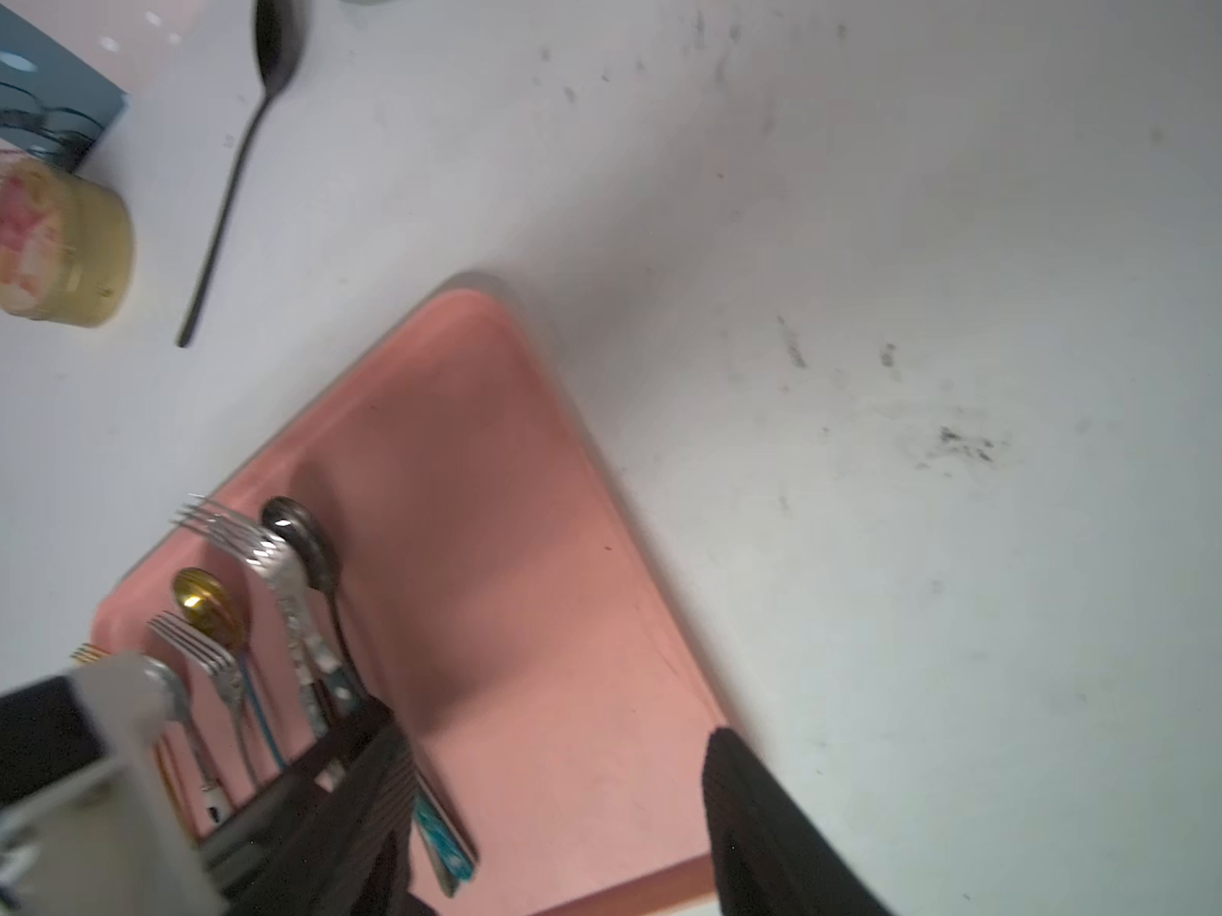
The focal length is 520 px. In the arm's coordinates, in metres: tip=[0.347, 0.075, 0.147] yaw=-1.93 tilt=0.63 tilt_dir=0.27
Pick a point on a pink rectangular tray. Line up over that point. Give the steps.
Pink rectangular tray: pixel (520, 649)
Going straight down, the gripper lands at: (684, 598)
Gap right in the picture: about -0.078 m
Gap up in the picture: about -0.029 m
Picture right, in the arm's axes = (cos(yaw), sin(yaw)) = (cos(-1.93), sin(-1.93)) = (-0.352, -0.936)
Picture up, in the arm's axes = (-sin(yaw), cos(yaw)) = (0.936, -0.352)
Move = gap right * picture right + gap up * picture up = -0.078 * (-0.352, -0.936) + (-0.029) * (0.936, -0.352) = (0.000, 0.083) m
New position = tip + move = (0.347, 0.075) + (0.000, 0.083) = (0.347, 0.158) m
Length of the move = sqrt(0.000^2 + 0.083^2) = 0.083 m
Lined up already (within 0.02 m)? 0.083 >= 0.02, so no
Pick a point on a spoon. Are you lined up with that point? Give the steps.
Spoon: pixel (272, 46)
Going straight down, the gripper lands at: (684, 598)
Gap right in the picture: about -0.232 m
Gap up in the picture: about 0.278 m
Picture right, in the arm's axes = (cos(yaw), sin(yaw)) = (cos(-1.93), sin(-1.93)) = (-0.352, -0.936)
Picture up, in the arm's axes = (-sin(yaw), cos(yaw)) = (0.936, -0.352)
Move = gap right * picture right + gap up * picture up = -0.232 * (-0.352, -0.936) + 0.278 * (0.936, -0.352) = (0.342, 0.119) m
New position = tip + move = (0.347, 0.075) + (0.342, 0.119) = (0.689, 0.194) m
Length of the move = sqrt(0.342^2 + 0.119^2) = 0.362 m
Lined up (within 0.02 m)? 0.362 >= 0.02, so no
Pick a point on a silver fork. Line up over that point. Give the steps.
Silver fork: pixel (169, 627)
Going straight down, the gripper lands at: (684, 598)
Gap right in the picture: about -0.297 m
Gap up in the picture: about -0.038 m
Picture right, in the arm's axes = (cos(yaw), sin(yaw)) = (cos(-1.93), sin(-1.93)) = (-0.352, -0.936)
Picture up, in the arm's axes = (-sin(yaw), cos(yaw)) = (0.936, -0.352)
Move = gap right * picture right + gap up * picture up = -0.297 * (-0.352, -0.936) + (-0.038) * (0.936, -0.352) = (0.069, 0.291) m
New position = tip + move = (0.347, 0.075) + (0.069, 0.291) = (0.416, 0.366) m
Length of the move = sqrt(0.069^2 + 0.291^2) = 0.299 m
Lined up already (within 0.02 m)? 0.299 >= 0.02, so no
